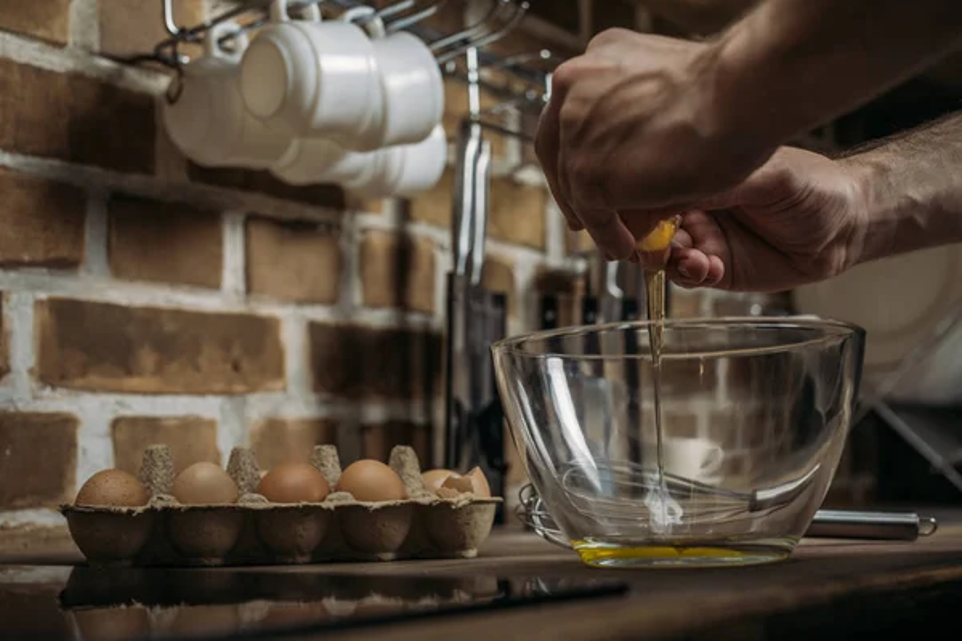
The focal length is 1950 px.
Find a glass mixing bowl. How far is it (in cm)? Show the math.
Position in the image: (709, 433)
Opposite edges: (517, 443), (847, 427)
Size in the image = sqrt((847 - 517)^2 + (443 - 427)^2) = 330 px
Physical size: about 18.8 cm
Depth = focal length * physical size / size in the image = 1950 * 18.8 / 330 = 111.1 cm
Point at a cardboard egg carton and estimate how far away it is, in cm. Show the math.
Position in the image: (279, 523)
Opposite edges: (68, 526), (494, 513)
Size in the image = sqrt((494 - 68)^2 + (526 - 513)^2) = 426 px
Physical size: about 25.0 cm
Depth = focal length * physical size / size in the image = 1950 * 25.0 / 426 = 114.4 cm
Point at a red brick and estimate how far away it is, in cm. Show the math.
Position in the image: (154, 350)
Opposite edges: (39, 340), (282, 359)
Size in the image = sqrt((282 - 39)^2 + (359 - 340)^2) = 244 px
Physical size: about 17.1 cm
Depth = focal length * physical size / size in the image = 1950 * 17.1 / 244 = 136.7 cm
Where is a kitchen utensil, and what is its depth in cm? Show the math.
Position in the image: (473, 313)
Opposite edges: (470, 50), (499, 521)
Size in the image = sqrt((499 - 470)^2 + (521 - 50)^2) = 472 px
Physical size: about 37.1 cm
Depth = focal length * physical size / size in the image = 1950 * 37.1 / 472 = 153.3 cm
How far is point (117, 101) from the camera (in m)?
1.35
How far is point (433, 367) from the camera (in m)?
1.61
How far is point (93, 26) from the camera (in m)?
1.35
